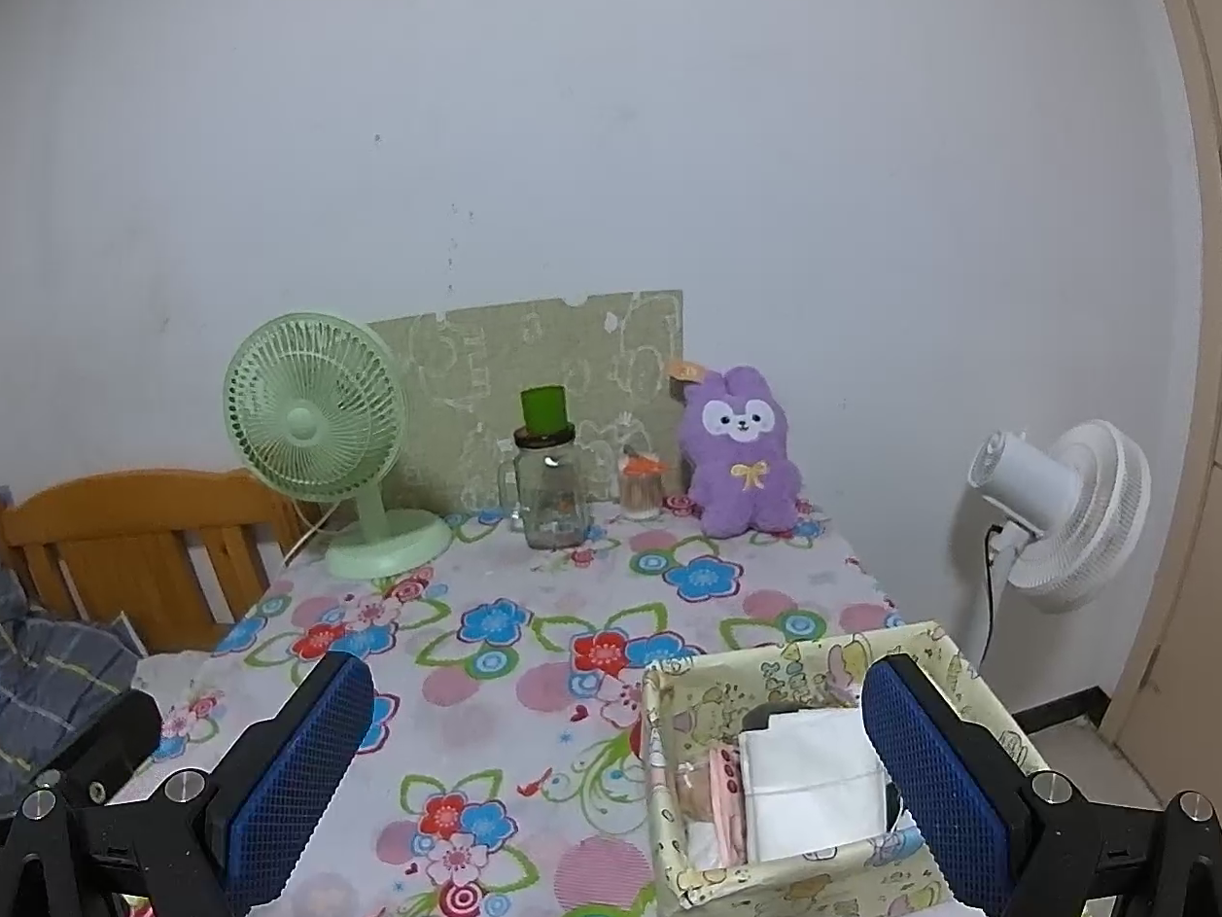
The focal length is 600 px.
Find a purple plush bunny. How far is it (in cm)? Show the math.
Pixel: (741, 455)
Endpoints: (688, 463), (787, 445)
Size in pixels = √((787 − 688)² + (463 − 445)²) = 101 px
Physical size ≈ 12.4 cm
Depth = focal length × physical size / size in pixels = 600 × 12.4 / 101 = 73.7 cm
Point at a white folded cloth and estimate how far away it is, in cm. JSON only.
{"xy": [812, 786], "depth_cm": 25.4}
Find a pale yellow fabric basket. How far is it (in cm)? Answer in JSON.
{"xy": [778, 888], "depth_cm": 20.2}
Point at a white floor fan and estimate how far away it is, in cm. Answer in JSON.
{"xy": [1064, 513], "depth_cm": 65.2}
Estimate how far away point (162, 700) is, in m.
0.569
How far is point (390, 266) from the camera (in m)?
0.723
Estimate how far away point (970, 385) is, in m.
0.798
